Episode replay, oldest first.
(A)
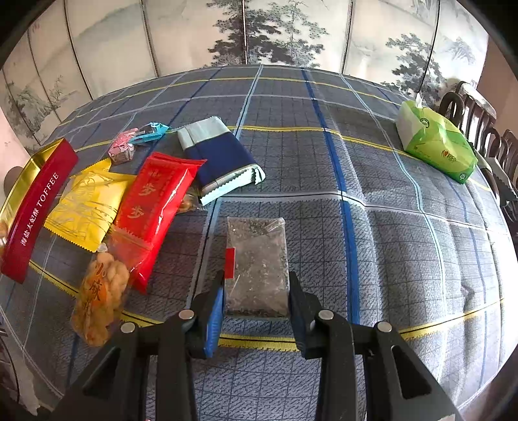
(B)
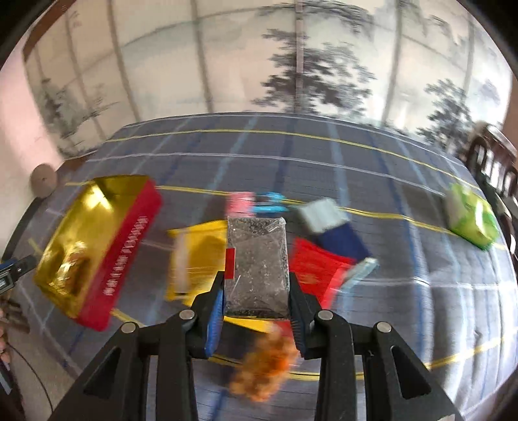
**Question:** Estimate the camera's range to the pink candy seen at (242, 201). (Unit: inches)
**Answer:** About 10.0 inches.

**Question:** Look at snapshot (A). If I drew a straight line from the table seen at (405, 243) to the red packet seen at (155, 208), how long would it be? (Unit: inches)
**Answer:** About 7.8 inches.

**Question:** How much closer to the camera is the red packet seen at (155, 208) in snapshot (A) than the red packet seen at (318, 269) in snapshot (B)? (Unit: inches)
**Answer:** 2.1 inches.

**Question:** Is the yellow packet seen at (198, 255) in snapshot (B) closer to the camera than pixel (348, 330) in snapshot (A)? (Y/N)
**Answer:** N.

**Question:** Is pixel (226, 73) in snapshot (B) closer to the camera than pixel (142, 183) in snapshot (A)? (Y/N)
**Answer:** N.

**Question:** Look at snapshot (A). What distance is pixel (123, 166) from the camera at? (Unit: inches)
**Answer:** About 7.7 inches.

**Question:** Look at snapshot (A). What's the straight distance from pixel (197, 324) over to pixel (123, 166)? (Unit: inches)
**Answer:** About 8.4 inches.

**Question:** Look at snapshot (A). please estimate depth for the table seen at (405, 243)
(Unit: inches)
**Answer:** About 5.2 inches.

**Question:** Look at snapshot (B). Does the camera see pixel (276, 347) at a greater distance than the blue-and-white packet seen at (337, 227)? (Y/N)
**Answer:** N.

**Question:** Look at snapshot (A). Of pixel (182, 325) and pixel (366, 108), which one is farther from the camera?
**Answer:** Pixel (366, 108).

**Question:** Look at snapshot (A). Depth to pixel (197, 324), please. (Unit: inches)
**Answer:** About 2.9 inches.

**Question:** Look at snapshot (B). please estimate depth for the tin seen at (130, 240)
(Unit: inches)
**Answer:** About 9.0 inches.

